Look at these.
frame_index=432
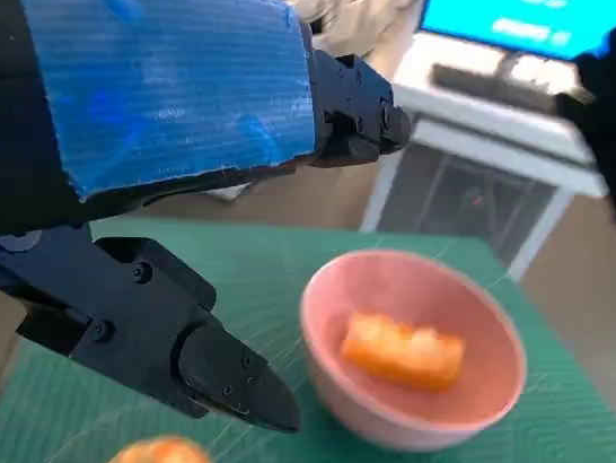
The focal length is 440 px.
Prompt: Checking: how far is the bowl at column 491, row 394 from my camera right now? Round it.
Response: roughly 36 cm

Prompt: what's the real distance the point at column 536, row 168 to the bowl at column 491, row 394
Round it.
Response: roughly 89 cm

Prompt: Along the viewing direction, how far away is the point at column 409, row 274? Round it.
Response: roughly 46 cm

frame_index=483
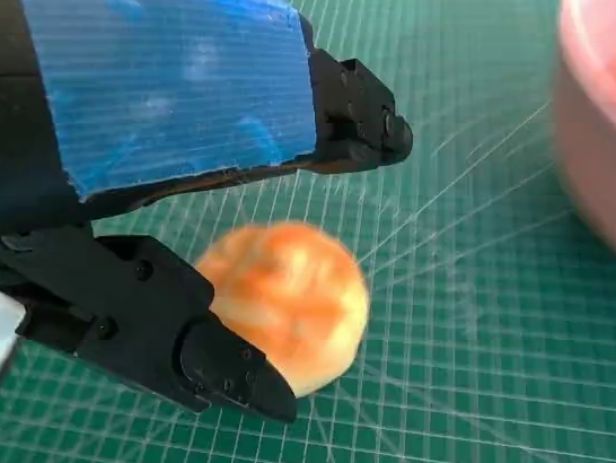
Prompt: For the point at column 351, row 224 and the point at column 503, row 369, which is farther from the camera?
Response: the point at column 351, row 224

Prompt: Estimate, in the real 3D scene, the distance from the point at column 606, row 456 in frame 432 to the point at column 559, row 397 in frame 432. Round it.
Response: roughly 6 cm

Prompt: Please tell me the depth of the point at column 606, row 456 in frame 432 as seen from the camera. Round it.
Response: roughly 41 cm

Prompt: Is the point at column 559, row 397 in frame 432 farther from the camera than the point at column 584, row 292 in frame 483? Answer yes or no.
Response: yes

